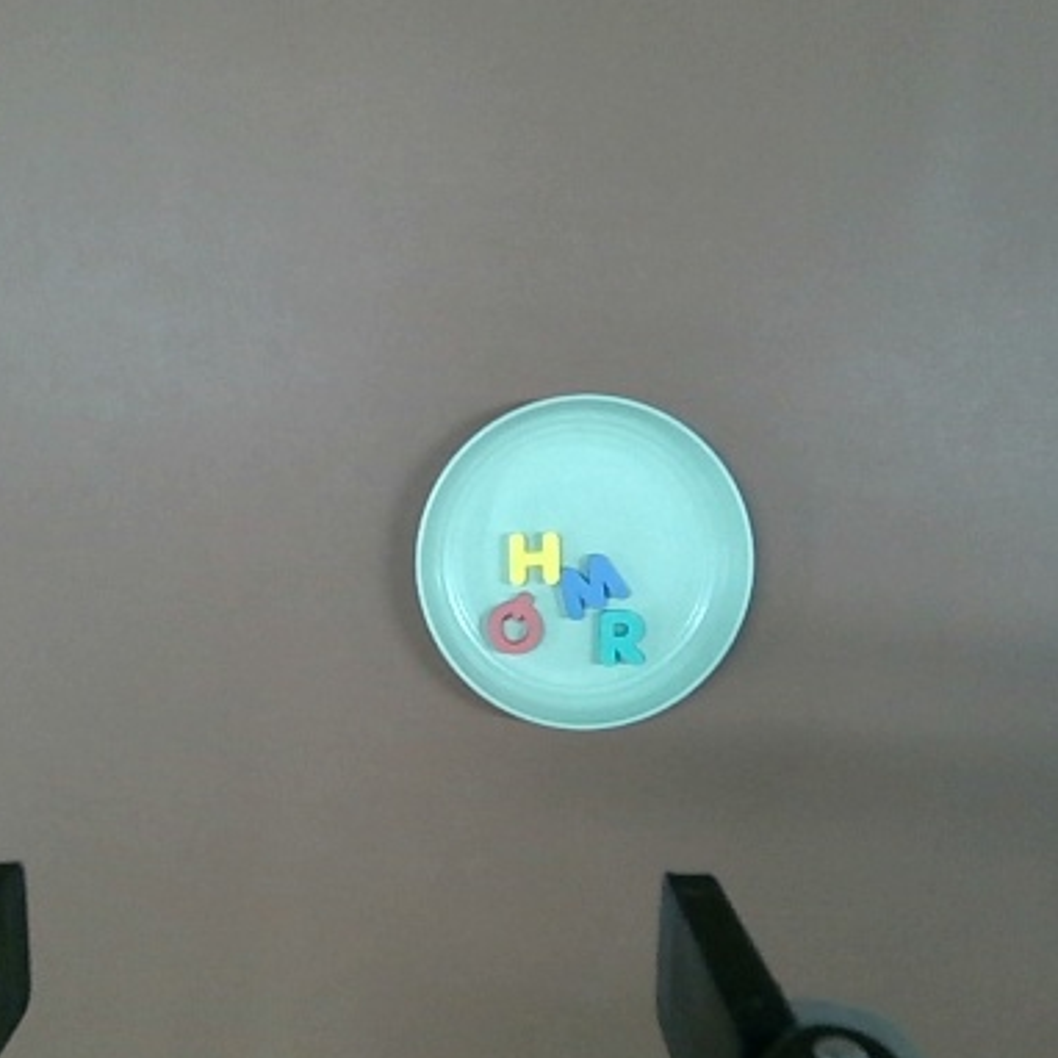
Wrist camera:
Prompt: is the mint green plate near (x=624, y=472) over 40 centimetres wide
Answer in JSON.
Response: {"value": false}

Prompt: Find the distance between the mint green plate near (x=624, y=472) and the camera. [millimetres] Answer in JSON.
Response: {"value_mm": 651}

